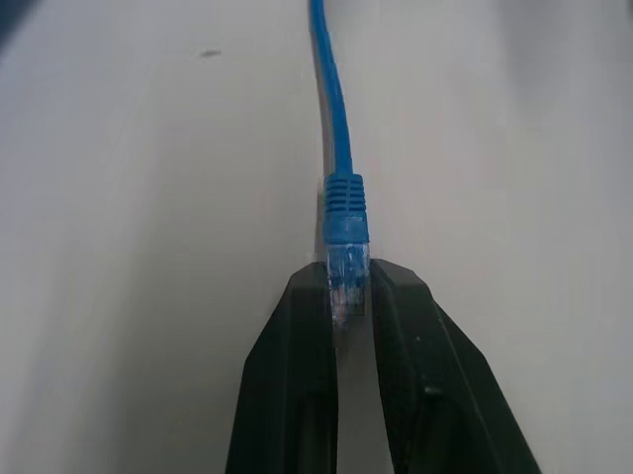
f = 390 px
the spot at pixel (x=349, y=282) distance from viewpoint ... 9.4 cm
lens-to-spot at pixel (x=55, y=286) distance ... 10.8 cm
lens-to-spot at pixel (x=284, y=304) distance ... 7.6 cm
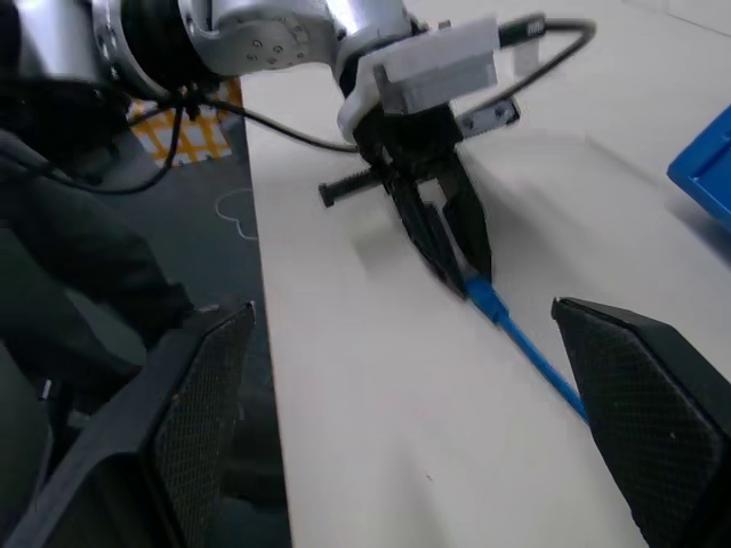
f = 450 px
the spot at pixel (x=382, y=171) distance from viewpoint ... 24.3 cm
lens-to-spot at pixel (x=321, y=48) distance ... 25.6 cm
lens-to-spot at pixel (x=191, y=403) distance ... 6.7 cm
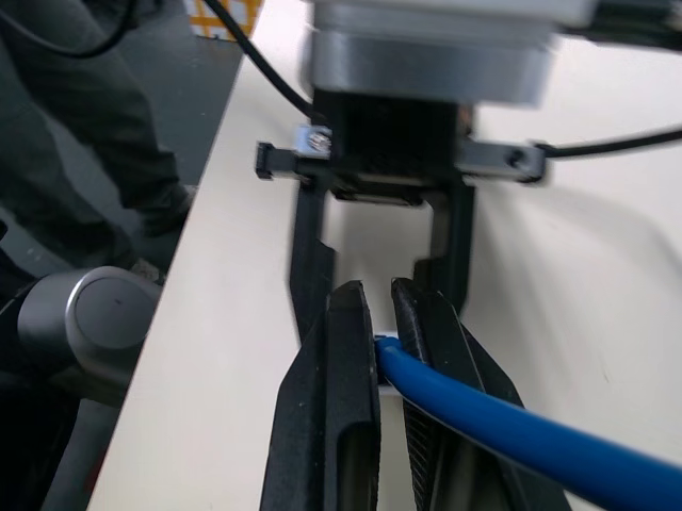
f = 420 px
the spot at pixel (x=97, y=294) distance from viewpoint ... 31.4 cm
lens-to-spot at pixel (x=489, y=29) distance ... 7.2 cm
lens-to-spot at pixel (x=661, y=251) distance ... 19.1 cm
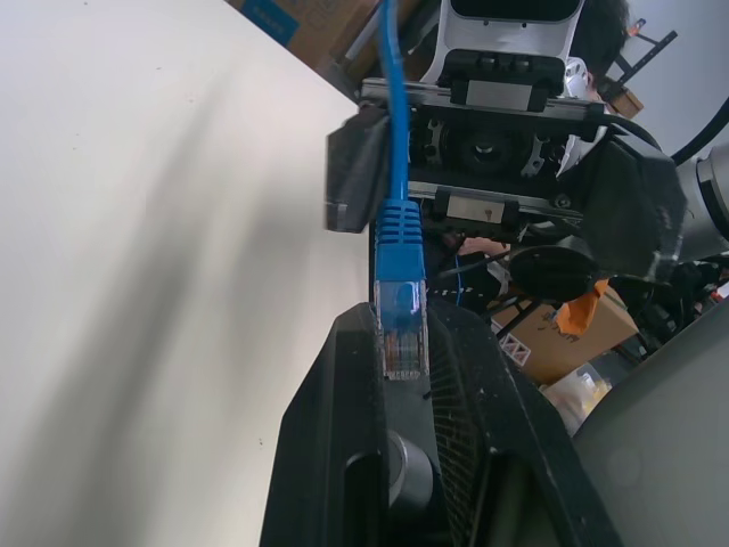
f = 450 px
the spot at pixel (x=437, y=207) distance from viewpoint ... 16.7 cm
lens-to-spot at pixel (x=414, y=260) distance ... 9.9 cm
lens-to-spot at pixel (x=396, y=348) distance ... 9.6 cm
